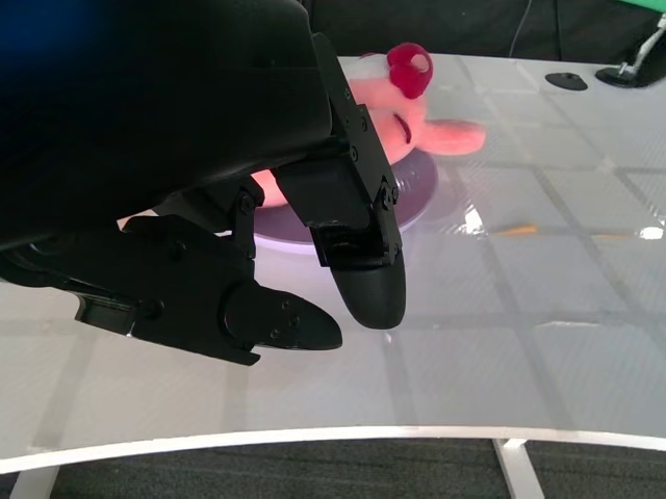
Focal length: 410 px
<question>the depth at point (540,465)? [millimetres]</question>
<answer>approx. 884 mm</answer>
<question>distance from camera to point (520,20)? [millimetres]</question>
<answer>approx. 853 mm</answer>
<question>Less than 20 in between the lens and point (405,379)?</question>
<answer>yes</answer>
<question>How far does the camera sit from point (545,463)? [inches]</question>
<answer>approx. 35 in</answer>
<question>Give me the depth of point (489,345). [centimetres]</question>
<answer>approx. 25 cm</answer>
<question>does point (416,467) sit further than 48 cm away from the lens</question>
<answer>yes</answer>
